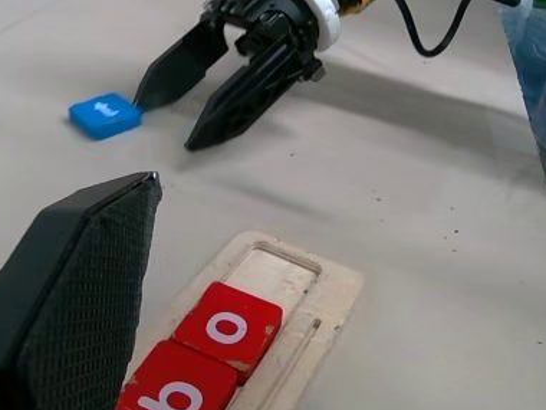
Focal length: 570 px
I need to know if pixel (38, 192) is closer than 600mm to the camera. Yep.
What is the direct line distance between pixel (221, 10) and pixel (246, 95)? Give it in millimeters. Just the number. 63
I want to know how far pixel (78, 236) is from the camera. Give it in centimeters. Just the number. 7.3
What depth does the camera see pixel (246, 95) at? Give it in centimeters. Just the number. 29.9
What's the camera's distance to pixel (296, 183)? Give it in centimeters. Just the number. 29.5
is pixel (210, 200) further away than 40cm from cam Nope.
